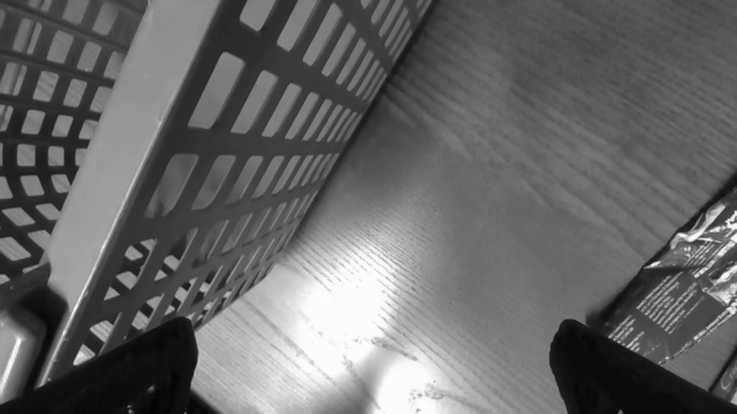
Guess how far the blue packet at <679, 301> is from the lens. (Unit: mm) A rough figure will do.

275 mm, roughly.

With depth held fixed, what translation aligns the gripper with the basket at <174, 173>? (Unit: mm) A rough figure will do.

Shift it 62 mm left and 30 mm up.

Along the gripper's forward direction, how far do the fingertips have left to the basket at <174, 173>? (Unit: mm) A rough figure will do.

Around 40 mm to go.

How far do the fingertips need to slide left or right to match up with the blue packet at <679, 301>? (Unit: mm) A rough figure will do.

For the blue packet at <679, 301>: 230 mm right.

